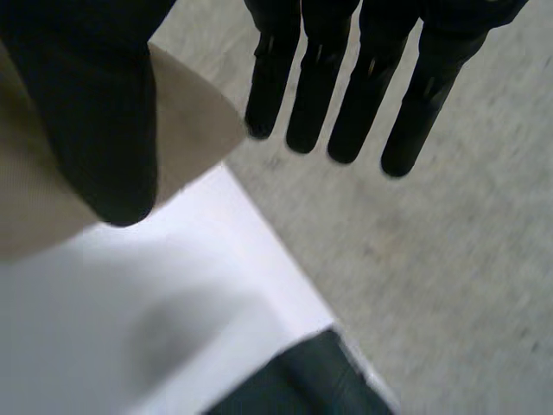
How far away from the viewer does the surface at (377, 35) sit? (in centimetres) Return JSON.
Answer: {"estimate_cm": 11.1}
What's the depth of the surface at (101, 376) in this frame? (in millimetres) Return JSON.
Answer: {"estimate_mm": 177}
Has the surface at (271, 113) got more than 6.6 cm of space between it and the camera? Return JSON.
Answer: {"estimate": true}
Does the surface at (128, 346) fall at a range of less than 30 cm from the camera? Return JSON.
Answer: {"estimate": true}
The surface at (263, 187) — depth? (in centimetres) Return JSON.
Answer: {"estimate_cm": 57.4}
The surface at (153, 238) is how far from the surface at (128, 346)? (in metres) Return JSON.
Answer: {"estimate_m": 0.105}
